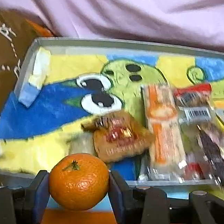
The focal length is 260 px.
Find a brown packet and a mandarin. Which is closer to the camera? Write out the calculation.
Brown packet: pixel (119, 141), depth ≈ 27.0 cm
Mandarin: pixel (78, 181), depth ≈ 13.7 cm
Compare the depths: 13.7 < 27.0
Closer: mandarin
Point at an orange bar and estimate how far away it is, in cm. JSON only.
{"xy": [163, 132], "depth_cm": 25.7}
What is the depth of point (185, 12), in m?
0.43
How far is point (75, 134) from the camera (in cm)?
30.0
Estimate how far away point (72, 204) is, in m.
0.14
